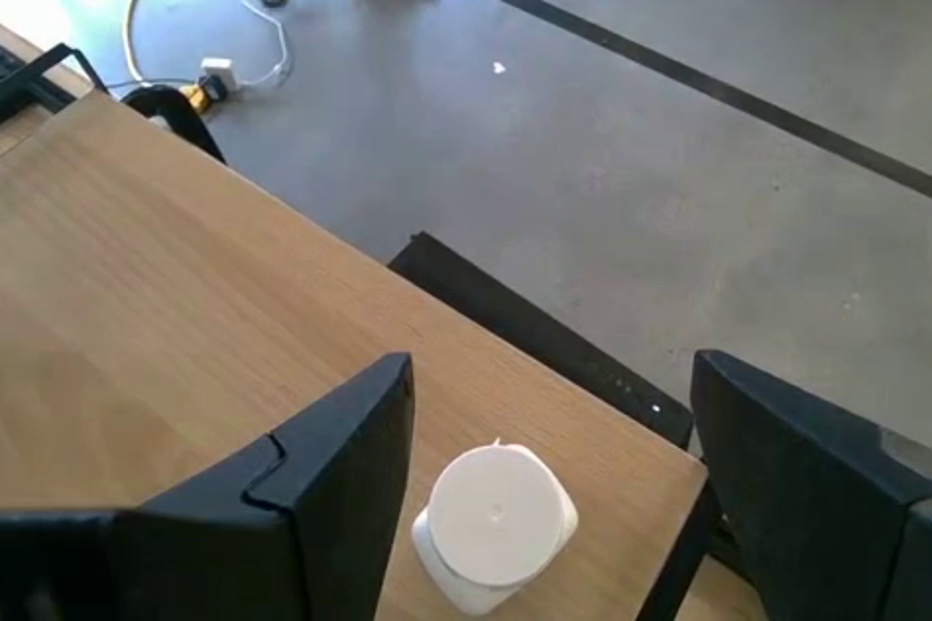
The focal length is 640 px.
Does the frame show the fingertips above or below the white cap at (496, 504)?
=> above
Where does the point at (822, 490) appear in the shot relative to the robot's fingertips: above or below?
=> below
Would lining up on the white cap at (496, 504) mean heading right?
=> no
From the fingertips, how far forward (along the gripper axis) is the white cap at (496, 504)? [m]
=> 0.052 m
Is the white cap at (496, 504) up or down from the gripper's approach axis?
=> down
